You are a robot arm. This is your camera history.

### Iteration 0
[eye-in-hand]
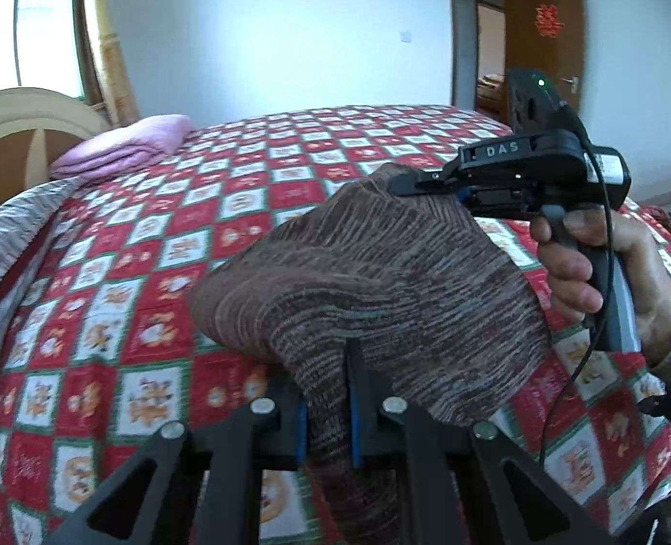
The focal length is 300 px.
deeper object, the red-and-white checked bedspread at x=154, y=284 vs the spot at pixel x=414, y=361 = the red-and-white checked bedspread at x=154, y=284

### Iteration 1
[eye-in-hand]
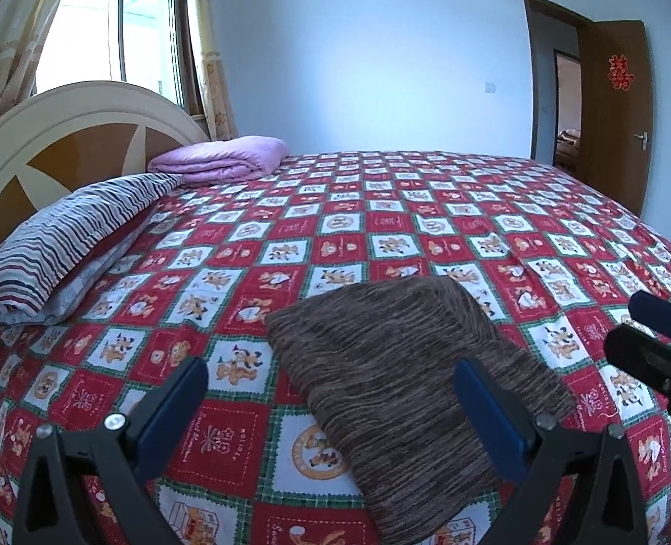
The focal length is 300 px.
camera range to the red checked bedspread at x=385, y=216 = 610mm
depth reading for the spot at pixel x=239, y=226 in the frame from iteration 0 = 453mm
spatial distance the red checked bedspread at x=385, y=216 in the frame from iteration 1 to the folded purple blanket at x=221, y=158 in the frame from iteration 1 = 718mm
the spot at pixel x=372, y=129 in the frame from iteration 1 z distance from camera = 2036mm
